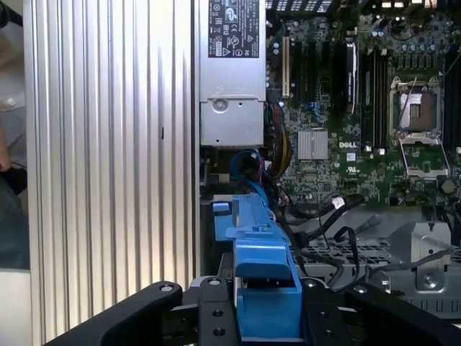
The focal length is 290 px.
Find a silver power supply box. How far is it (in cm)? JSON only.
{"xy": [233, 24], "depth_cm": 27.7}
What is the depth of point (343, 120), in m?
0.421
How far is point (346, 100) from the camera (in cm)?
35.4
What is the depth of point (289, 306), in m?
0.101
